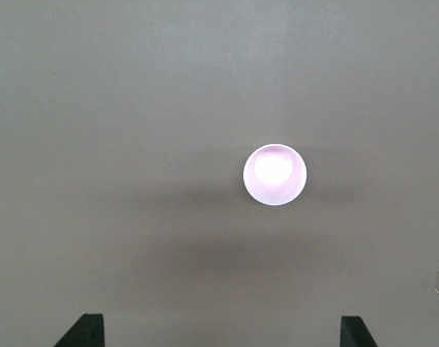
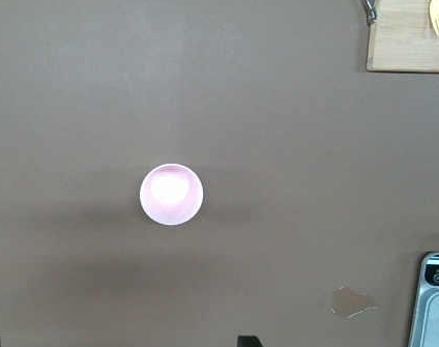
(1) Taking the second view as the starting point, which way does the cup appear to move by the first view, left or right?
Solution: Right
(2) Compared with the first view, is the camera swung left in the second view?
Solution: No
